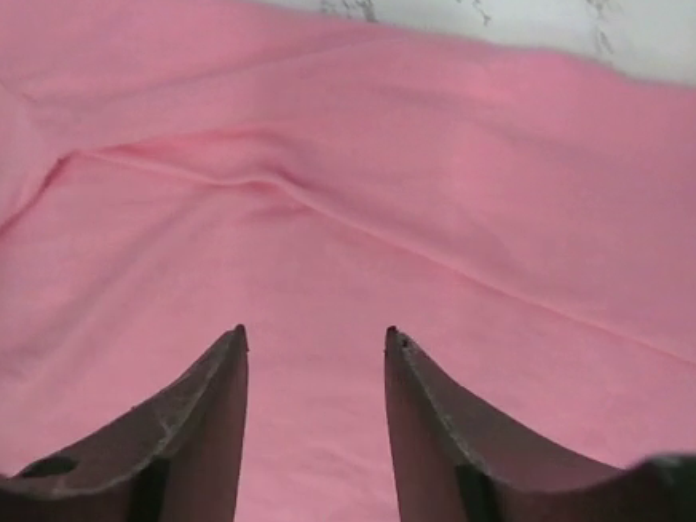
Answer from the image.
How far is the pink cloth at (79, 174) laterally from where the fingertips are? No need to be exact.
left 0.12 m
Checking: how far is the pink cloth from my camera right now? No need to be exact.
0.31 m
